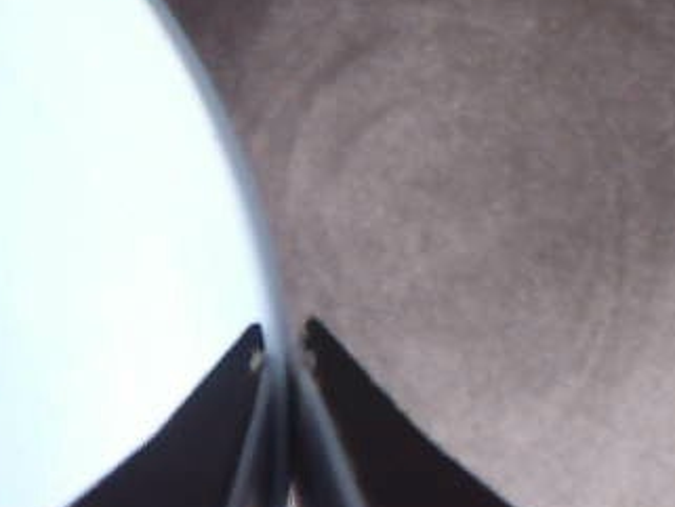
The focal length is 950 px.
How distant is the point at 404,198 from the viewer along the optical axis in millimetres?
264

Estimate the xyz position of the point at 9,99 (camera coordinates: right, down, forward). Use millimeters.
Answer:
(-60, -28, 168)

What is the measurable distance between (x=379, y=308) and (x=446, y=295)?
20 mm

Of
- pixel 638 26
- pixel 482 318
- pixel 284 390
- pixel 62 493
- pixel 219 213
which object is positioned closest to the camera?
pixel 284 390

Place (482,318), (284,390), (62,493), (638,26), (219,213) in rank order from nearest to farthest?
(284,390) < (219,213) < (62,493) < (638,26) < (482,318)

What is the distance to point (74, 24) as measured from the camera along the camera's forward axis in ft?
0.510

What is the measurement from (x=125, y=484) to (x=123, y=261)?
77mm

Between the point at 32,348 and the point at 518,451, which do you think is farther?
the point at 518,451

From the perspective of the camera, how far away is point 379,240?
268mm

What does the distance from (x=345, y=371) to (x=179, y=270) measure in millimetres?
49

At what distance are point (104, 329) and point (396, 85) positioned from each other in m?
0.129

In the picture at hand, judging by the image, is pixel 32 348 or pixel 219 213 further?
pixel 32 348

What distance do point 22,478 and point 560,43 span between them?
0.541 ft

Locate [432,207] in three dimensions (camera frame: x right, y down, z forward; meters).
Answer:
(0.026, -0.013, 0.261)

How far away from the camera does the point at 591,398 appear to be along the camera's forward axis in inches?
9.70

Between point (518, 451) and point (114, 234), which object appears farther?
point (518, 451)

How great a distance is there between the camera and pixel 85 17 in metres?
0.153

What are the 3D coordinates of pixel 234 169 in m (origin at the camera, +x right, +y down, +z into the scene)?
(-0.014, -0.011, 0.127)

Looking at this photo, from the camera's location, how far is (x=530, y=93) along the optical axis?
24.9 cm

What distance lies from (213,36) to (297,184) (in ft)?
0.180

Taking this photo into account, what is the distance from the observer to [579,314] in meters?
0.247

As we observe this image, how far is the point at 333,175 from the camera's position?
0.273 meters

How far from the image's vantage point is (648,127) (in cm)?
23.7
